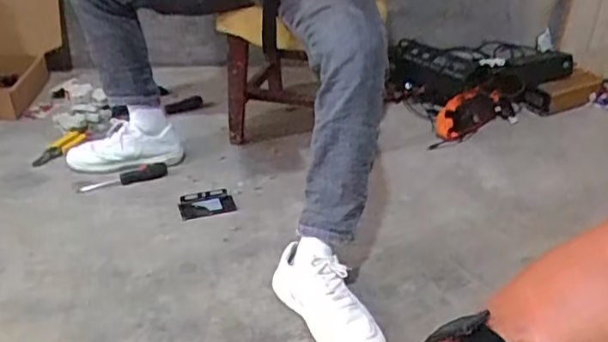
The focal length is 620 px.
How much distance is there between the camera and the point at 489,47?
1.715 m

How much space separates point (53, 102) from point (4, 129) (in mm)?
148

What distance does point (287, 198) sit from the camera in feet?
4.258

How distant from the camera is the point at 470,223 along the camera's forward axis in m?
1.243

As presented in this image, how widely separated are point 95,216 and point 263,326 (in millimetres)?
427

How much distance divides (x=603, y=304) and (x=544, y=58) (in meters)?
1.492

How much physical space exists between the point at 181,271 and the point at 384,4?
2.472 ft

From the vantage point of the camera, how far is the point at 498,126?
5.285 feet

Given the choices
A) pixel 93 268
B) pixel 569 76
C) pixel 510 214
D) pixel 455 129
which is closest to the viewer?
pixel 93 268

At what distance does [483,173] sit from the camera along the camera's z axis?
55.04 inches

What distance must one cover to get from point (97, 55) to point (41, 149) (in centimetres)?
26.1

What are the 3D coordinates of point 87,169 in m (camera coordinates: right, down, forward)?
(-0.470, -0.003, 1.338)

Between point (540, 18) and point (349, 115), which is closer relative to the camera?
point (349, 115)

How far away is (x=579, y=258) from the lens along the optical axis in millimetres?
362

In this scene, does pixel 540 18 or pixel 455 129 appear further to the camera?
pixel 540 18

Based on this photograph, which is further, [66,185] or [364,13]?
[66,185]

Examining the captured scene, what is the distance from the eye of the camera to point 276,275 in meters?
1.067

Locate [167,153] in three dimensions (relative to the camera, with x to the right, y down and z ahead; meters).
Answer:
(-0.306, -0.040, 1.388)

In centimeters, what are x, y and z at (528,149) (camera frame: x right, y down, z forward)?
(54.7, -5.1, 150.3)

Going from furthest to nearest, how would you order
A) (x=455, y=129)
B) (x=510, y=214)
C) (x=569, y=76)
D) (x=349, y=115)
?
(x=569, y=76) → (x=455, y=129) → (x=510, y=214) → (x=349, y=115)

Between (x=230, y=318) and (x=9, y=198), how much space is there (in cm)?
56.6

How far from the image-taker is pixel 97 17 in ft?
4.343

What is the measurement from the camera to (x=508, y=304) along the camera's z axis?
13.71 inches
